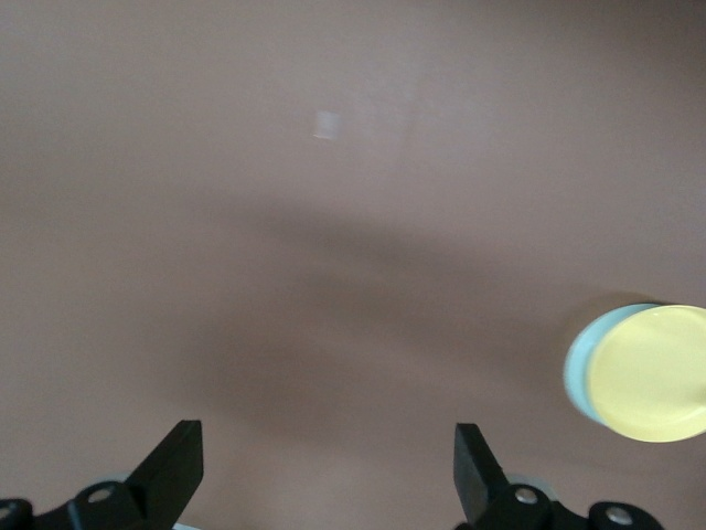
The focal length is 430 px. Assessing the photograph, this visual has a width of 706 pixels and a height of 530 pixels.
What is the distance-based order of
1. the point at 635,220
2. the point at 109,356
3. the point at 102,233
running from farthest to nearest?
the point at 109,356 > the point at 102,233 > the point at 635,220

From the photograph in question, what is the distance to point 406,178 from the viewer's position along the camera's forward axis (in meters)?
0.517

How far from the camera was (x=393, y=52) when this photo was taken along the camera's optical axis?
0.478m

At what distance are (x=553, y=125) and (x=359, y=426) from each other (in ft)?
1.539

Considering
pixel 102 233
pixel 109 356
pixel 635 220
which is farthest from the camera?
pixel 109 356

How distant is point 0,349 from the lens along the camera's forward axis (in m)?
0.610

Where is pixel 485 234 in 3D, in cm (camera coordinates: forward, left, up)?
(53.3, -16.1, 4.4)

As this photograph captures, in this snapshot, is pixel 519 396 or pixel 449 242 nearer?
pixel 449 242

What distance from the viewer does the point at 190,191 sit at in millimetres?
534

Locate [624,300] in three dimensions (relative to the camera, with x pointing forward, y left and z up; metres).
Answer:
(0.548, -0.347, -0.040)

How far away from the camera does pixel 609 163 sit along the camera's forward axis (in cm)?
50.1

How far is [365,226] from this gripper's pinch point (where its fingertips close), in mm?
390

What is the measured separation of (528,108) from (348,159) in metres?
0.216

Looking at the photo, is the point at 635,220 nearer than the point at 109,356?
Yes

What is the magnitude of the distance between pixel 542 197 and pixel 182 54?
45.5 centimetres

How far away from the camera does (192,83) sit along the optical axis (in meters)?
0.497

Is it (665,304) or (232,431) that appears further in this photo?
(232,431)

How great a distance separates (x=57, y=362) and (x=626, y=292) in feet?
2.585

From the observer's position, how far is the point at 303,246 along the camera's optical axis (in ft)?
1.793

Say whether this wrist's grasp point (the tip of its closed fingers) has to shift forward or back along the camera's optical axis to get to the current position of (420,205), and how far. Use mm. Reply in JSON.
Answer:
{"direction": "forward", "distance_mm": 362}

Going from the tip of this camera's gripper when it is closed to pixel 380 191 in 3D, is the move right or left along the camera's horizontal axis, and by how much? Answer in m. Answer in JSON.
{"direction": "right", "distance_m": 0.039}

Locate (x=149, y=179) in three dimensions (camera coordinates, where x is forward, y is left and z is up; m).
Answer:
(0.533, 0.259, 0.113)

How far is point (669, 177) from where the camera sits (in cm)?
50.2

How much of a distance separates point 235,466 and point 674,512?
0.656 meters

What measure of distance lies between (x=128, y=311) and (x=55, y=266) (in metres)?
0.112

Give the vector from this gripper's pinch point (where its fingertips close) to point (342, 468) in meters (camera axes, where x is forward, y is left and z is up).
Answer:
(0.473, 0.011, -0.235)

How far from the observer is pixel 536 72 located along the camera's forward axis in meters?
0.476
